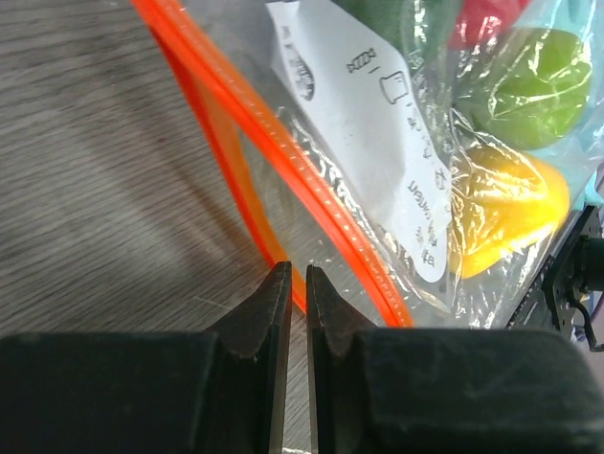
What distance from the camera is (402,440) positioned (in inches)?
1.19

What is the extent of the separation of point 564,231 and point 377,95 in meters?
0.42

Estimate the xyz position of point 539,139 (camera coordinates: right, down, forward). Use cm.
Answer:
(13.9, -5.1, 21.8)

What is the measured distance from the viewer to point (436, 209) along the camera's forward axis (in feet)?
0.52

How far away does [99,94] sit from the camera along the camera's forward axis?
12.6 cm

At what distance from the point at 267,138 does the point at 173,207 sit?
5.9cm

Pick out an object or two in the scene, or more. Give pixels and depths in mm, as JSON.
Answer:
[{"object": "zip strip", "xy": [312, 180], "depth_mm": 108}]

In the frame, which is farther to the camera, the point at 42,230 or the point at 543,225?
the point at 543,225

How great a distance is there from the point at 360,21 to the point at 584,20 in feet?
0.54

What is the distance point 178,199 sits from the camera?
5.63 inches

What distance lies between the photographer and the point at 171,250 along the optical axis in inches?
5.56

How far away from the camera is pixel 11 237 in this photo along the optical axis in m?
0.11

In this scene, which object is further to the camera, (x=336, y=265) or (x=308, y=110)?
(x=336, y=265)

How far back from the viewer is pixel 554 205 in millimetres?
216

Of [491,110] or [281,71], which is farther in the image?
[491,110]

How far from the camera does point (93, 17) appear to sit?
0.410 ft

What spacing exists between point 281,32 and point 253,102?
0.05 meters

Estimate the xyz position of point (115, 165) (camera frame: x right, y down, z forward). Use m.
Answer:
(-0.064, -0.021, 0.129)
